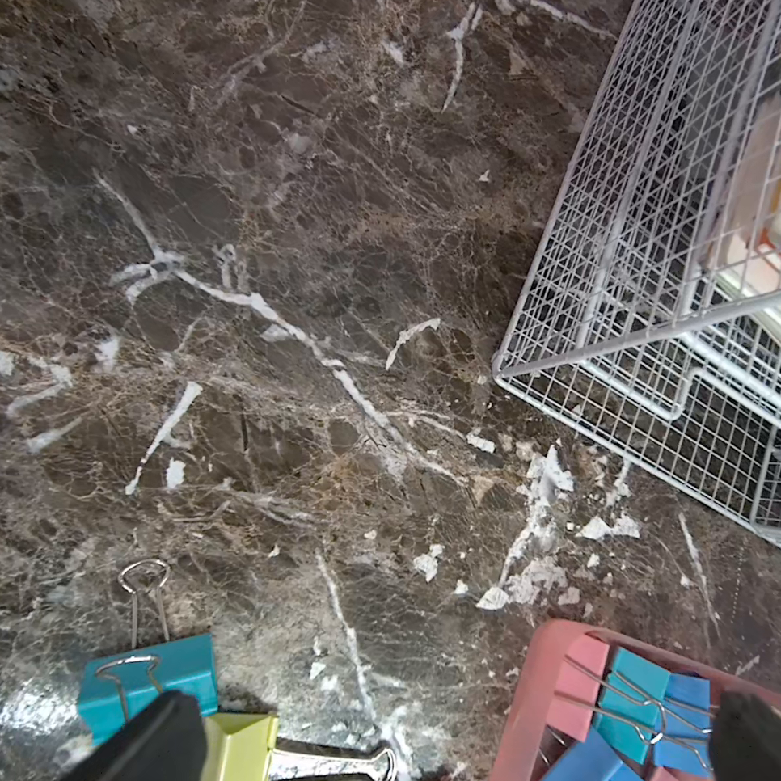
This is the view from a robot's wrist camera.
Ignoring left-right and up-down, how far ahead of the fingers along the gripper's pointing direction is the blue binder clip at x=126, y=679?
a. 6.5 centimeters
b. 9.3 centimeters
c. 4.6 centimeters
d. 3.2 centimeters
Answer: b
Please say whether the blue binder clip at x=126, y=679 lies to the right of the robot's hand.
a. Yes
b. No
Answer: b
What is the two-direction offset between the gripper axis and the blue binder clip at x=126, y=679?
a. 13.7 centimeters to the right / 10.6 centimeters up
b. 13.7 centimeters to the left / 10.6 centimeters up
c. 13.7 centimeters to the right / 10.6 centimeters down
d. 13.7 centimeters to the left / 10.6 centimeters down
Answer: d
